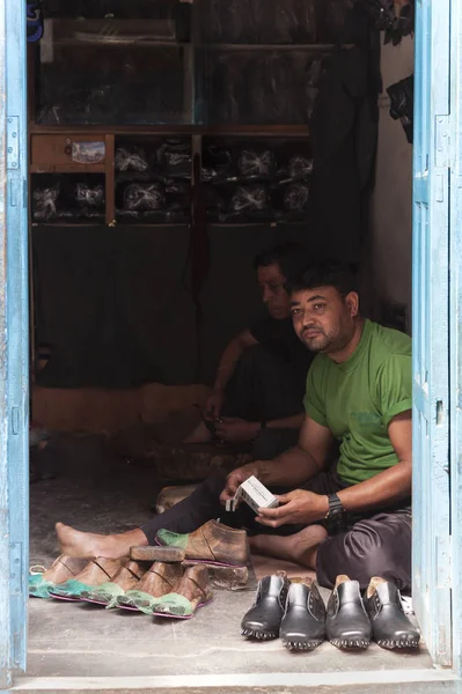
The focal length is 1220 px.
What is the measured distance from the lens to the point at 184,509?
16.3 feet

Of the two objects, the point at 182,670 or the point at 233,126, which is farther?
the point at 233,126

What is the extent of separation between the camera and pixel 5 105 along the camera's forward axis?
3.45m

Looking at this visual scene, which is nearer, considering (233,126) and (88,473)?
(88,473)

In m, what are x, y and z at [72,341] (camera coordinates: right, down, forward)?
(-1.01, -0.03, 7.81)

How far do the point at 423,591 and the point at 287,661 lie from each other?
1.59 ft

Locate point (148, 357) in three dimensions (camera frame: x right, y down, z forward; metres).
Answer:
(-0.53, 0.07, 7.86)

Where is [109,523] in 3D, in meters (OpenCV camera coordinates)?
(-0.54, 0.79, 5.48)

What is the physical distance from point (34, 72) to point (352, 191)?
2131 mm

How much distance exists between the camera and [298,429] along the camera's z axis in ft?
19.6

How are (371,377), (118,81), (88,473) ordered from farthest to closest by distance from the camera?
(118,81), (88,473), (371,377)

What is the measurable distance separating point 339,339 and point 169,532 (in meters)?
1.01

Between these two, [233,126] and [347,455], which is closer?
[347,455]

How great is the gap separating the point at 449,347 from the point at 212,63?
446 cm

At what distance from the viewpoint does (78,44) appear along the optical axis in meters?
7.60

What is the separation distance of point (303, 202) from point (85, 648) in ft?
14.7

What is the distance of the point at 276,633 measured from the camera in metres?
3.96

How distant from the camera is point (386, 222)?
6.99 meters

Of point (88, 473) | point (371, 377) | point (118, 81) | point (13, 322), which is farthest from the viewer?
point (118, 81)

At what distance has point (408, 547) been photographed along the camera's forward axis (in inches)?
174

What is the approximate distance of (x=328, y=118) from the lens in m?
7.01

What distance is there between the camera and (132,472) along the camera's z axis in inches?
255

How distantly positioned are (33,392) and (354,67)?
272 cm
